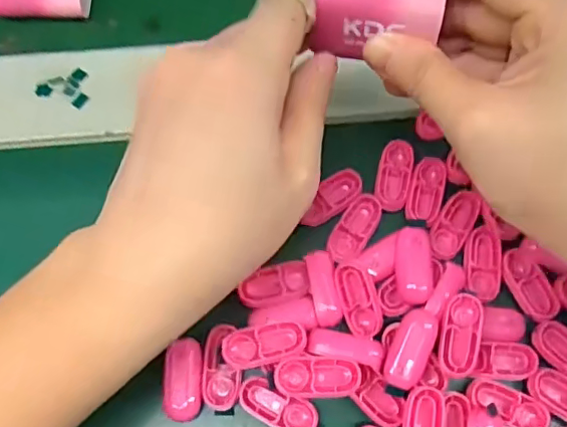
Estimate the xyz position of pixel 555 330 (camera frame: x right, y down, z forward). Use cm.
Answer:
(11.7, 5.0, 23.6)

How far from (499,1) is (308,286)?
0.431 ft

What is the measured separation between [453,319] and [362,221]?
0.059m

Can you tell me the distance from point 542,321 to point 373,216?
0.284 feet

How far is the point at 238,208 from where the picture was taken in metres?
0.186

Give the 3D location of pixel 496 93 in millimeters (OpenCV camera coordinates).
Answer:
(71, -40, 186)

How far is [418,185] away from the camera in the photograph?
264 mm

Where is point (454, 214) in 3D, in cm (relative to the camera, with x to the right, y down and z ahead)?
(7.9, 0.0, 25.8)

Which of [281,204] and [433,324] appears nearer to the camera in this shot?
[281,204]

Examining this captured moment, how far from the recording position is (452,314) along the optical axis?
23.1cm

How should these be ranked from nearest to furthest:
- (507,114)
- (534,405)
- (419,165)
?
(507,114)
(534,405)
(419,165)

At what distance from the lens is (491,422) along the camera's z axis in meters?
0.215

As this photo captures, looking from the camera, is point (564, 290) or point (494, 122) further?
point (564, 290)

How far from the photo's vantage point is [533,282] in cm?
24.6

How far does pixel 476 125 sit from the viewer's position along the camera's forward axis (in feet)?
0.618

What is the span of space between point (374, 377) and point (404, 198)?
83 mm

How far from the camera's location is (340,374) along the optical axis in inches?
8.81

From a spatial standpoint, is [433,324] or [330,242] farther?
[330,242]

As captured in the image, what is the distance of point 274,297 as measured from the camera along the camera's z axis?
243mm

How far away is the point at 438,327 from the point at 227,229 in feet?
0.335

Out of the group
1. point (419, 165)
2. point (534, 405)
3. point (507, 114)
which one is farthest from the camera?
point (419, 165)

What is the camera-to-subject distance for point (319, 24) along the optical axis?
21.4 centimetres

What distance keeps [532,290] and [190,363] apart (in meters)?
0.152
